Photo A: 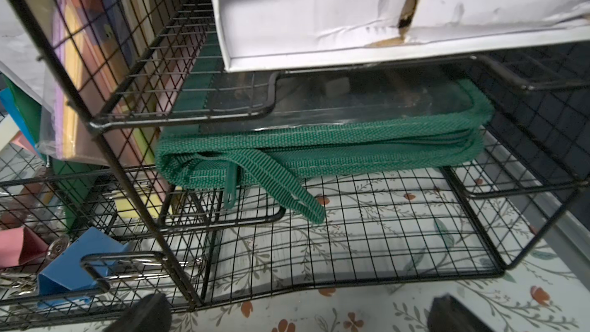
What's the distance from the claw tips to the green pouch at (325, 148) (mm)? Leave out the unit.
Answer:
72
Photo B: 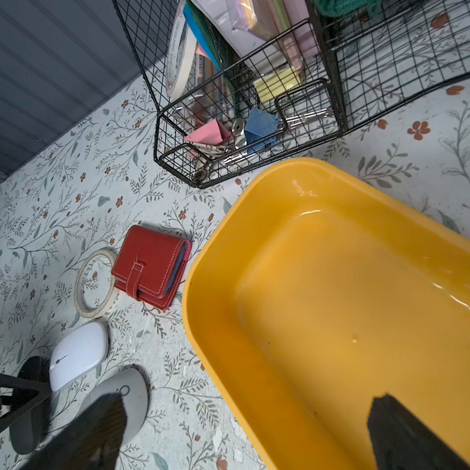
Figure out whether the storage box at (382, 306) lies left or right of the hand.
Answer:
right
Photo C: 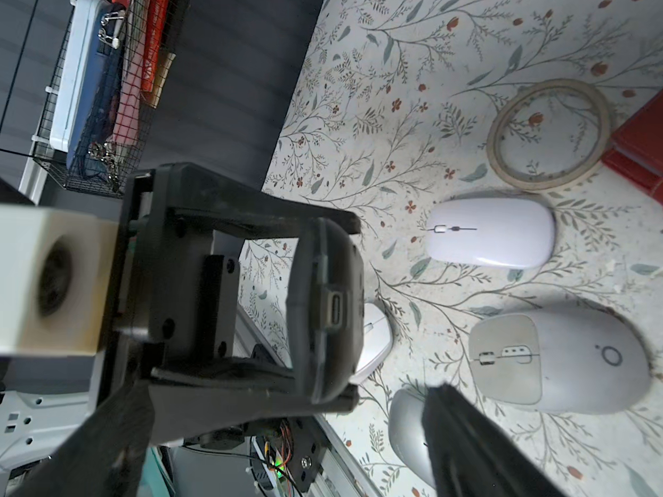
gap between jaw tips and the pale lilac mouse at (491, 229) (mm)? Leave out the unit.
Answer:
270
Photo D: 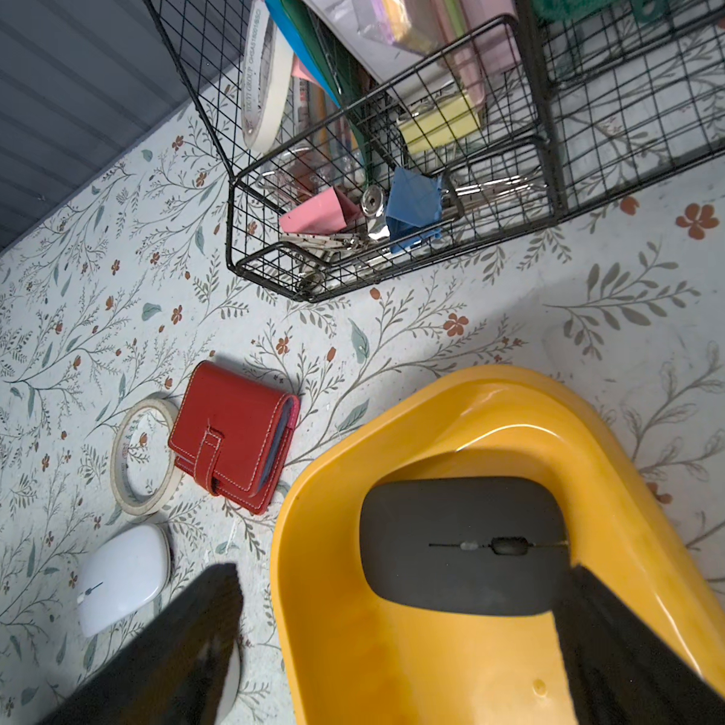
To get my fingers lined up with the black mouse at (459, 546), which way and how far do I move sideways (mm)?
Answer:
27 right
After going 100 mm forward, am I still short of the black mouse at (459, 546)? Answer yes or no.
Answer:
no
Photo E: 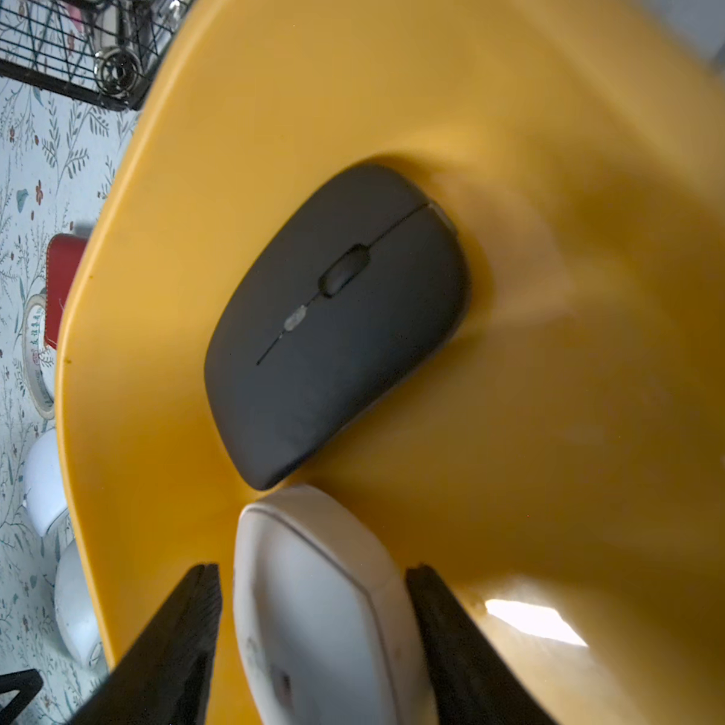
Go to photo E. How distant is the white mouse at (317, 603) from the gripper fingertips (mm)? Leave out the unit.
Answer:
10
